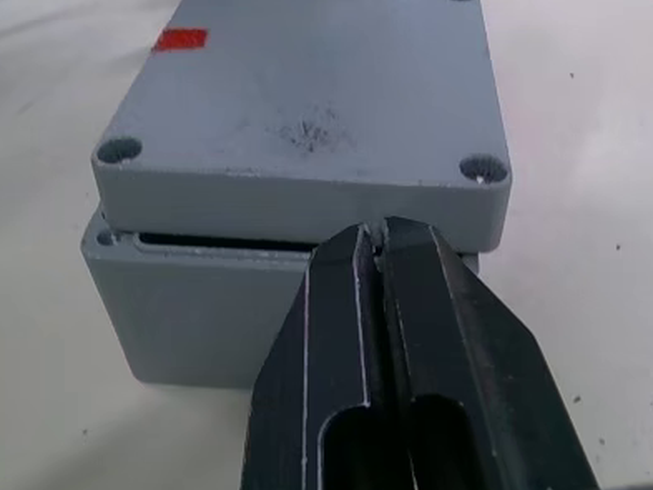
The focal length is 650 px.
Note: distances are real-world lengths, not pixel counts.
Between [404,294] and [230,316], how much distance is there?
0.149 ft

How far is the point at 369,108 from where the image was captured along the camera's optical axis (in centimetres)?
11.3

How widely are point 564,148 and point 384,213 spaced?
0.377ft

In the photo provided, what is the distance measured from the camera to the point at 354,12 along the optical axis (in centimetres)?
13.9

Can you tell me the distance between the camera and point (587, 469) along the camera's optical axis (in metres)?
0.063

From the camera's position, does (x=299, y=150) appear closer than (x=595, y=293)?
Yes

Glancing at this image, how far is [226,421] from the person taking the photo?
0.439 ft

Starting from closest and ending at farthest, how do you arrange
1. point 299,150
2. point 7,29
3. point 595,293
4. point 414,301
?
point 414,301 < point 299,150 < point 595,293 < point 7,29

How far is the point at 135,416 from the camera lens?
0.441 feet

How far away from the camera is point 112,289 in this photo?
111mm

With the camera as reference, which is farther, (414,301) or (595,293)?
(595,293)

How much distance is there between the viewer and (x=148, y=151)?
0.330 ft

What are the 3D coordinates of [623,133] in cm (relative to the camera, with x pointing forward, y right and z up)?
(20.6, 9.6, 3.6)

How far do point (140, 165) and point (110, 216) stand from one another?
0.012 metres

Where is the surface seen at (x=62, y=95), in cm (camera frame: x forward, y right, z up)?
(21.7, -8.9, 5.0)

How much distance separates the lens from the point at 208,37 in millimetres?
128

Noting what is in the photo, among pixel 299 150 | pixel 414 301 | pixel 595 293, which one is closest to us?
pixel 414 301

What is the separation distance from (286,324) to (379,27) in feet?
0.245

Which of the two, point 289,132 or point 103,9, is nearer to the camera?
point 289,132

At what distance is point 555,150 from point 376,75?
0.317ft

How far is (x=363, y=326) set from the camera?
78 mm

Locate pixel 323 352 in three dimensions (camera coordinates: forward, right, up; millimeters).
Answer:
(74, 0, -12)

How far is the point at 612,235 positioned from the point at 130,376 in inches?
4.97
